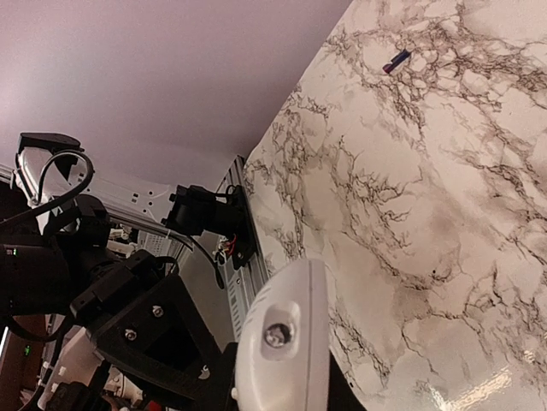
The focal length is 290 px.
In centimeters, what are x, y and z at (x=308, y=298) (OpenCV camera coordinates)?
(0.9, 2.1, 6.3)

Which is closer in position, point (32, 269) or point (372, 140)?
point (32, 269)

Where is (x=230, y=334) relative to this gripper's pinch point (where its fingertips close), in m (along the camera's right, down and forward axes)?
(-0.067, 0.179, 0.388)

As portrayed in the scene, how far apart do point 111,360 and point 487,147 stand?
12.38 inches

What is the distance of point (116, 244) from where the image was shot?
130.8 centimetres

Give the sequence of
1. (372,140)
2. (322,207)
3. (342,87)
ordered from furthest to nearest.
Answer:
(342,87)
(322,207)
(372,140)

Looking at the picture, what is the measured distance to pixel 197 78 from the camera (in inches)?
23.50

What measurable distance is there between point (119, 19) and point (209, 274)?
597mm

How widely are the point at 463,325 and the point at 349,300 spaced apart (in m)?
0.131

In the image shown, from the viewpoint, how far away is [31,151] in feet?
1.121

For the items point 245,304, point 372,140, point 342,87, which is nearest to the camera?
point 372,140

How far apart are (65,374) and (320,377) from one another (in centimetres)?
17.6

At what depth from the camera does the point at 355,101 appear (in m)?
0.395

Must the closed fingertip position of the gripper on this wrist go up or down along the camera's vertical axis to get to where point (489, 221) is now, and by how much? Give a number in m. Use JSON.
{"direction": "up", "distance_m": 0.037}

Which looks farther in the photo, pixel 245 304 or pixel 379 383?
pixel 245 304

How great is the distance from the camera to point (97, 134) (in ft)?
2.032

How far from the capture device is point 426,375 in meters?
0.188

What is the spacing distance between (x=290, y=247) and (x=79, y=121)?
1.879ft

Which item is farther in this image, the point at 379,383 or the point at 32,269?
the point at 379,383

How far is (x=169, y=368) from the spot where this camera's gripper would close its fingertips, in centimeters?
6.4

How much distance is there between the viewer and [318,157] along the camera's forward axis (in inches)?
17.07

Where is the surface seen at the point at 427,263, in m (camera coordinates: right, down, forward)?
(0.142, 0.053, 0.230)

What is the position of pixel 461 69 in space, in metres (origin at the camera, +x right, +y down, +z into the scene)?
(0.207, -0.142, 0.245)

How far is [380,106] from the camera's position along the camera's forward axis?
1.129ft

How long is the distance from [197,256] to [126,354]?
2.139ft

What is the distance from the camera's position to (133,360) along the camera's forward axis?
121 millimetres

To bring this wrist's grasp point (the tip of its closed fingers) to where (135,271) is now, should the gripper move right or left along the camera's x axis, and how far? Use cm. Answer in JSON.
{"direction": "left", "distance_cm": 8.1}
